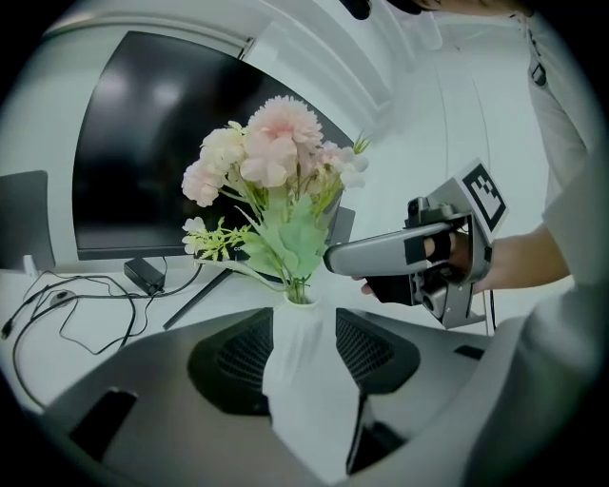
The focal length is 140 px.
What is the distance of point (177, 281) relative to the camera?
0.262 metres

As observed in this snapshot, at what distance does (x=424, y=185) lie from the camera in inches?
30.07

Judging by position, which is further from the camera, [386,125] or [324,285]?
[386,125]

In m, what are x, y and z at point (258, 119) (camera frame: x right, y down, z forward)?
(-0.042, -0.111, 0.103)

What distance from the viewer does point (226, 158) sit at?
0.354ft

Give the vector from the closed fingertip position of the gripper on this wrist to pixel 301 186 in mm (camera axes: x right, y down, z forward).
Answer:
(-11, -99, 3)

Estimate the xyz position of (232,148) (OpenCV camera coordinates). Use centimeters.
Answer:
(-6.3, -8.2, 10.5)

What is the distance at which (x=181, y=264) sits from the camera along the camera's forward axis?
318 millimetres

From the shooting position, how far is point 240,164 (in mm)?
112

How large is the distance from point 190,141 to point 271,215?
0.618 feet

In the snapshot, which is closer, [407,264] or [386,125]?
[407,264]

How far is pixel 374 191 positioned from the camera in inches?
38.45

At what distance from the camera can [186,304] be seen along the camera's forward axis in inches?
8.15

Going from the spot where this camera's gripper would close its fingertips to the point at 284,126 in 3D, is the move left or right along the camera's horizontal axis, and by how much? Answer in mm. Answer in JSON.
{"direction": "left", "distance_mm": 26}

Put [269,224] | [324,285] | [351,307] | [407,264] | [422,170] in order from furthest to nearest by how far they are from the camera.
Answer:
1. [422,170]
2. [324,285]
3. [351,307]
4. [269,224]
5. [407,264]

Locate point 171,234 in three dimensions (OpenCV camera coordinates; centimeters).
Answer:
(-20.8, -1.2, 17.7)

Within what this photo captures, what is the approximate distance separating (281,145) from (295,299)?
141 mm

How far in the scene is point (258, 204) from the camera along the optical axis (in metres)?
0.118

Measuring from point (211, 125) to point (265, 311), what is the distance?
26.1 centimetres

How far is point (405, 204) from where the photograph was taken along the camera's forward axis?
86.9cm

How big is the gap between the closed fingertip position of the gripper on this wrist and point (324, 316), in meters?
0.199

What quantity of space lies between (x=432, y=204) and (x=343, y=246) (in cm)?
11.5

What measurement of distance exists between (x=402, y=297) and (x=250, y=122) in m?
0.239

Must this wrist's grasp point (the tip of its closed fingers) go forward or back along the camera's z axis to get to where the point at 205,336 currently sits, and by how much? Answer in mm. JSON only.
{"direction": "back", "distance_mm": 61}

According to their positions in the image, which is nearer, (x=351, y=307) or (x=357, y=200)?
(x=351, y=307)

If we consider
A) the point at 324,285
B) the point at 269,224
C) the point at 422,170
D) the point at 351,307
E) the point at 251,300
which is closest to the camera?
the point at 269,224

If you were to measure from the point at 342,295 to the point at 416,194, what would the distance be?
0.924m
